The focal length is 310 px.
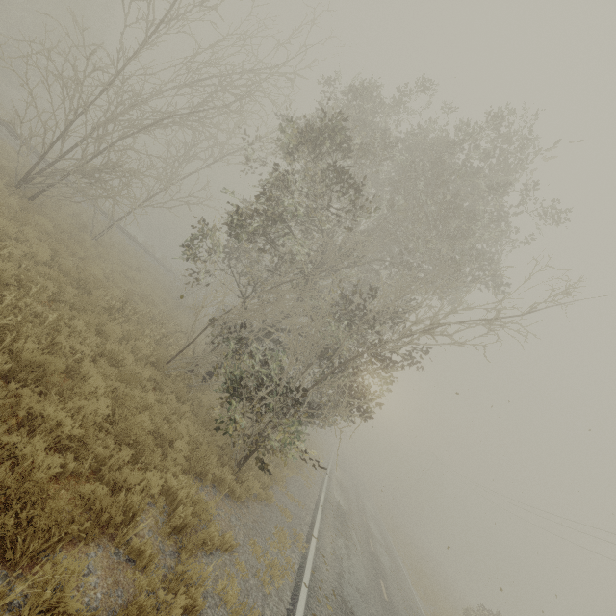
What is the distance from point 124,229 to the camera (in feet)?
104

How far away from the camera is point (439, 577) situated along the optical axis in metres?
32.9

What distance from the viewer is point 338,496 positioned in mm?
20344

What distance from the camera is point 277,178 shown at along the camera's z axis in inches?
372

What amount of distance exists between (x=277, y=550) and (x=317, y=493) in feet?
31.1

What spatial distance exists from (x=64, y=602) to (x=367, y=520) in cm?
2376

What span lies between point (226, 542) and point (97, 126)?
16.6 m

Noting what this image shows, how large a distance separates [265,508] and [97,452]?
610cm

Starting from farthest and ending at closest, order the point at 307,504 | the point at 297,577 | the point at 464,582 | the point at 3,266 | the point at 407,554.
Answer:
the point at 464,582
the point at 407,554
the point at 307,504
the point at 297,577
the point at 3,266

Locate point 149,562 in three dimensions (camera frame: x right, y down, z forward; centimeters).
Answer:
(-230, 369, 447)

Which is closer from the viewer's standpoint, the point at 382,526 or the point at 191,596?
the point at 191,596

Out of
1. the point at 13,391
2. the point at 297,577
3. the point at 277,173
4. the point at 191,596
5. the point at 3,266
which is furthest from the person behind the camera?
the point at 277,173

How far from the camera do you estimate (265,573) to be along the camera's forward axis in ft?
22.2

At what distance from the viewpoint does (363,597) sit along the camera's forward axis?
9977mm

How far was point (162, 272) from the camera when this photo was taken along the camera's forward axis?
110 feet

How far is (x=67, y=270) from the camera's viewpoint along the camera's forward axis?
10133mm

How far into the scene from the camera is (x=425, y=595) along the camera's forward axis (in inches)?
803

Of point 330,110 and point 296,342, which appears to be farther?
point 330,110

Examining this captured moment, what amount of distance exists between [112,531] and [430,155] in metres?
14.0

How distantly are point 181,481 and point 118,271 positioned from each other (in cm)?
1446

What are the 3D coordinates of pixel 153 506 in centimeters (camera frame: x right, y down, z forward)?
(-282, 362, 562)

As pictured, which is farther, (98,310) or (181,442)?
(98,310)

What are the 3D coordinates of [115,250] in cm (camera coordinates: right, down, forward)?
(-1306, -390, 2095)
